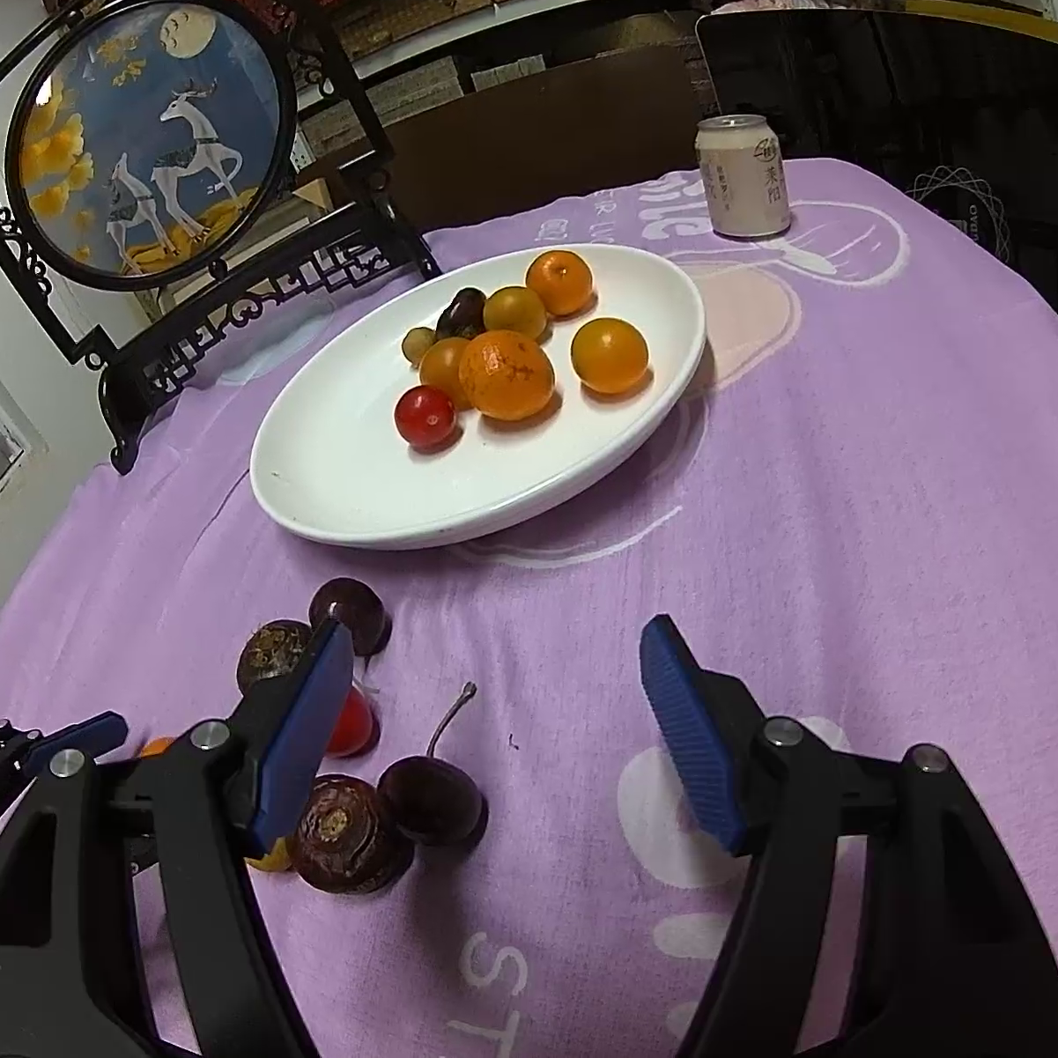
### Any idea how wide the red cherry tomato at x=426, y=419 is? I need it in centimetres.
roughly 3.0 cm

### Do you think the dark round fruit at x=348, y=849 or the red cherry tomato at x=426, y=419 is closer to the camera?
Closer: the dark round fruit

